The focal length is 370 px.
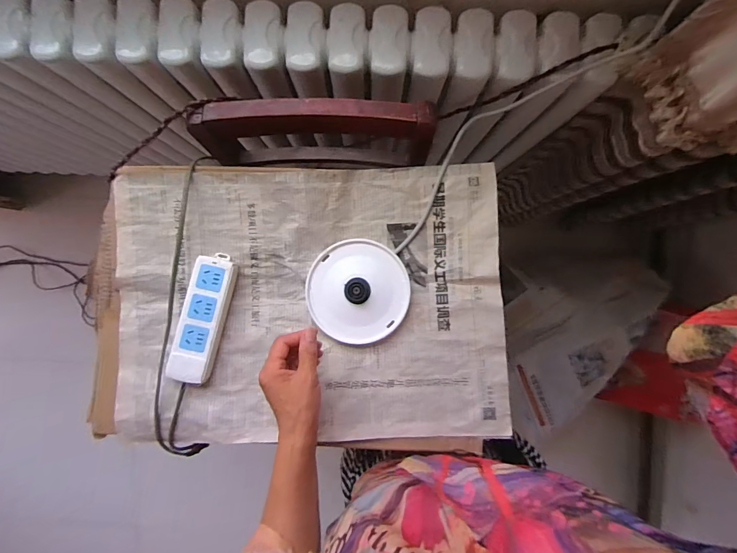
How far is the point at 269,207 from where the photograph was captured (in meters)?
0.533

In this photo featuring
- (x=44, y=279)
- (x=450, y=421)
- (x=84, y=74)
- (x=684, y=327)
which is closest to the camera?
(x=684, y=327)

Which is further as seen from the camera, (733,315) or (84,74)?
(84,74)

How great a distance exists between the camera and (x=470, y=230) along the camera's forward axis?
524mm

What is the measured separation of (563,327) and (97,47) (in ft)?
3.898

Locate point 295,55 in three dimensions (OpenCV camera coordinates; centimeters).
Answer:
(-10.2, -30.8, 51.5)

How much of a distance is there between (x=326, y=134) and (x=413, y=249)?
393mm

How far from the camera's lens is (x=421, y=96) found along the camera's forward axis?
562 mm

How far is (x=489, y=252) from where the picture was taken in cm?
50.4

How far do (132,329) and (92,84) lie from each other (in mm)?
410

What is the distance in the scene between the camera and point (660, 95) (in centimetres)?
47.6

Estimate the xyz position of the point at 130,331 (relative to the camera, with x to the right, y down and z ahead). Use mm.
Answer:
(-348, 80, 539)

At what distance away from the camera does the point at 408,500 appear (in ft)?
1.141

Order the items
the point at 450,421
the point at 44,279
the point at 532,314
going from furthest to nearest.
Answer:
the point at 44,279 → the point at 532,314 → the point at 450,421

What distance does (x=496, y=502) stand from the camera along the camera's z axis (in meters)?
0.317

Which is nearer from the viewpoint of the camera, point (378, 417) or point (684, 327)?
point (684, 327)

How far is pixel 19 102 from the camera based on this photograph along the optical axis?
26.90 inches

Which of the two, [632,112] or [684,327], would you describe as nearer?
[684,327]

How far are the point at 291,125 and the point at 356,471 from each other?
0.684 m

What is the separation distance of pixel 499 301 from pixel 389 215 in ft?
0.638

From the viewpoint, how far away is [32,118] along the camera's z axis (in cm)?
76.0

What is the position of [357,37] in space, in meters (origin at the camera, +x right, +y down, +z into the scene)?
(-0.015, -0.329, 0.508)

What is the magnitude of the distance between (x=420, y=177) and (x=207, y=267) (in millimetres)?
329
